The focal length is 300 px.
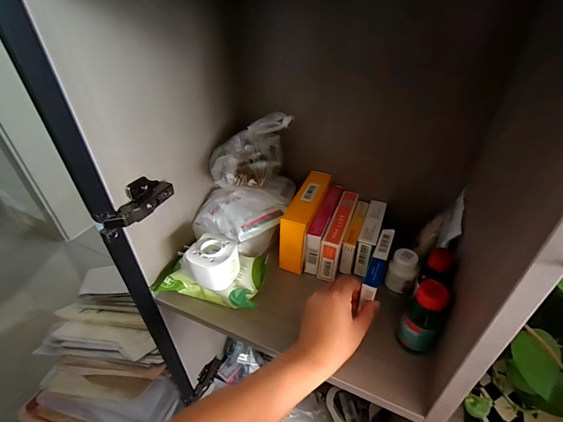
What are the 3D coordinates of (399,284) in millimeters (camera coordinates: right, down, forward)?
(160, 100, 413)

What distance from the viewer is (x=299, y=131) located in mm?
520

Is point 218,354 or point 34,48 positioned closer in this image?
point 34,48

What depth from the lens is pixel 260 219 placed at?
452mm

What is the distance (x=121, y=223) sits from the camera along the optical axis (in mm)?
343

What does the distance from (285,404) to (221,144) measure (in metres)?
0.351

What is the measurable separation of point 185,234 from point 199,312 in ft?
0.389

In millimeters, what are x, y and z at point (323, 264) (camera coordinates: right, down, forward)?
(61, 77, 441)

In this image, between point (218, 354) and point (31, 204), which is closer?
point (218, 354)

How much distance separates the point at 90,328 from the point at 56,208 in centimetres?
56.5

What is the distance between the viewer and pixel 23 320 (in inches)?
35.14

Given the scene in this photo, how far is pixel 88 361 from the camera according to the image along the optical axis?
0.714 meters

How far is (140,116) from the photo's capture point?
34.6 cm

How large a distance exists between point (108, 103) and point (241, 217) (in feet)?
0.704

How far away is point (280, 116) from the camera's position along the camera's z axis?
1.346ft

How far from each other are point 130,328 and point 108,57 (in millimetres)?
696

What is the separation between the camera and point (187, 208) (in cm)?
45.8

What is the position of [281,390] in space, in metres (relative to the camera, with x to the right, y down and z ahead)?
(0.001, 0.173, 0.297)

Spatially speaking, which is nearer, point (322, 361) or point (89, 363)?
point (322, 361)

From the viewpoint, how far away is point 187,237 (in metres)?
0.477

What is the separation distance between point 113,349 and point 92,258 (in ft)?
2.527

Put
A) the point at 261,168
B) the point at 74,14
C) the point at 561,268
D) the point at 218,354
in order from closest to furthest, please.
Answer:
the point at 561,268
the point at 74,14
the point at 261,168
the point at 218,354

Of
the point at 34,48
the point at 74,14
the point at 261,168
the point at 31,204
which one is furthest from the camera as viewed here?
the point at 31,204
